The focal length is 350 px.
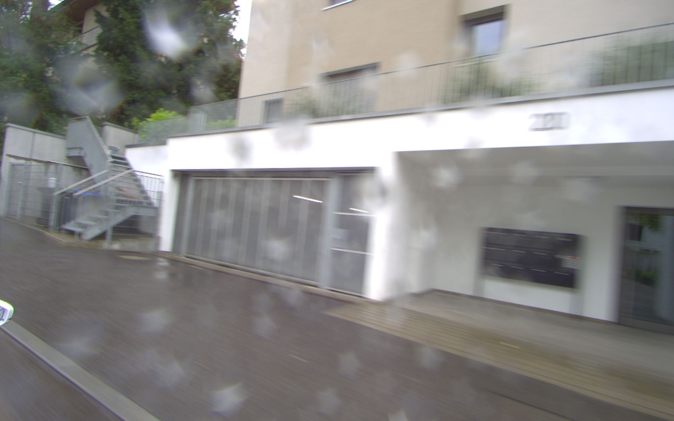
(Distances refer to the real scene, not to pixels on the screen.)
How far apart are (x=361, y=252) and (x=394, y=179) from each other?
1.45 metres

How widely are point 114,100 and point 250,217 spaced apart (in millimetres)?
11696

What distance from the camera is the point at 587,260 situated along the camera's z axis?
660cm

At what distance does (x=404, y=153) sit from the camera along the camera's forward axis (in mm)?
6126

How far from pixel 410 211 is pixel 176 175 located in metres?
6.87

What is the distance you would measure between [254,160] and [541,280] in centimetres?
655

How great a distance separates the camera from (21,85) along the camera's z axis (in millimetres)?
11514

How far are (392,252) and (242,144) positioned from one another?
447 cm

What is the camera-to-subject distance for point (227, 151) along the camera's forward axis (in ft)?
28.1

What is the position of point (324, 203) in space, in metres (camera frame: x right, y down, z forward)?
(-0.28, -0.32, 7.14)

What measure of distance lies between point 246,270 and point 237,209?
1482mm

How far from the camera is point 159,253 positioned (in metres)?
9.83

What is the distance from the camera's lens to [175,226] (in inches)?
396

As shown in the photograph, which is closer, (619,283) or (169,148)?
(619,283)

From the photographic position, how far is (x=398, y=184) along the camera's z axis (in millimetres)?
6311

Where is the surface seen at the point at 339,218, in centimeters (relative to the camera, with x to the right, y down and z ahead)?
(3, -4, 690)

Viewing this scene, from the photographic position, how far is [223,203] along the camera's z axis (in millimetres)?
8919

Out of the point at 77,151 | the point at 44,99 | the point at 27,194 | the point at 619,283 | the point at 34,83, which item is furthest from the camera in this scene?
the point at 44,99

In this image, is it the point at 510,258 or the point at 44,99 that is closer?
the point at 510,258

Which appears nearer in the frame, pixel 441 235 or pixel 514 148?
pixel 514 148

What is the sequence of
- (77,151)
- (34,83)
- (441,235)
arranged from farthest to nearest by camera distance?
1. (34,83)
2. (77,151)
3. (441,235)

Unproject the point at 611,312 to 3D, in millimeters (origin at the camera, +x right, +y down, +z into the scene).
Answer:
(5011, 1635, 6359)

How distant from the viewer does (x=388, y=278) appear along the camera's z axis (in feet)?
20.4
